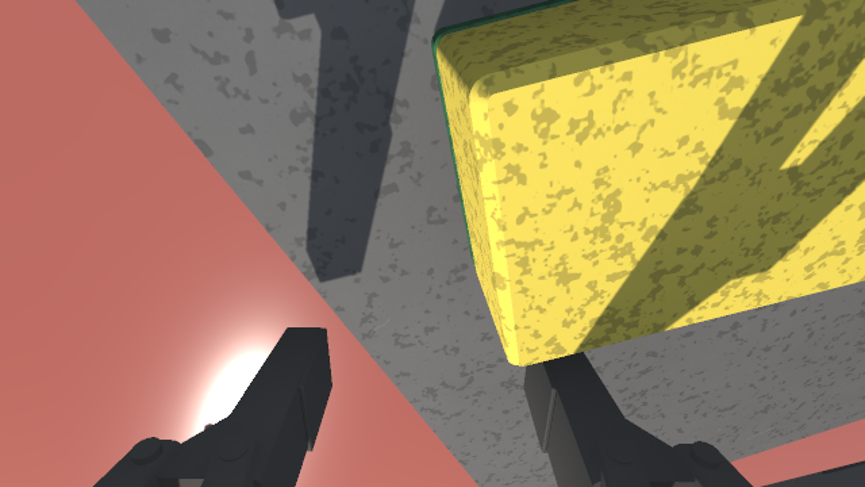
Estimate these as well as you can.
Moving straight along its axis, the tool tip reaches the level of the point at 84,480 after sixteen millimetres.
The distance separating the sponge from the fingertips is seventy-six millimetres.
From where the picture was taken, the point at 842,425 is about two hundred twenty-seven millimetres away.
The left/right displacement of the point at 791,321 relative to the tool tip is one hundred forty millimetres to the right.
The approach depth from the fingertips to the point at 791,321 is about forty-four millimetres.
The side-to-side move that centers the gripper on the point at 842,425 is two hundred twenty-three millimetres to the right.
